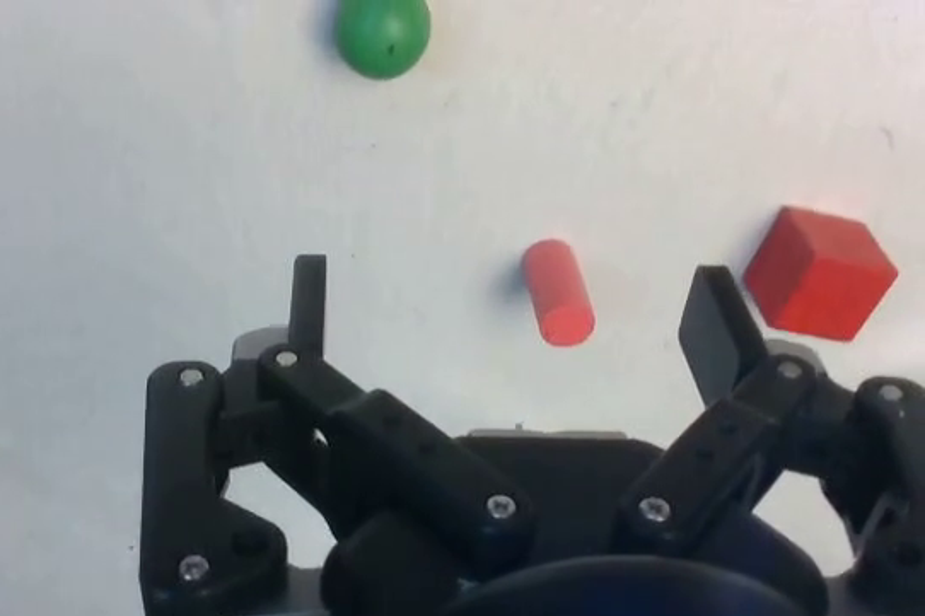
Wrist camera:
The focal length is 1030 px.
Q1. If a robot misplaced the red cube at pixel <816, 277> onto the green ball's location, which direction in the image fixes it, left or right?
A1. right

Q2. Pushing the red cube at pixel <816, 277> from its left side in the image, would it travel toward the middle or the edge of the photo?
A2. the edge

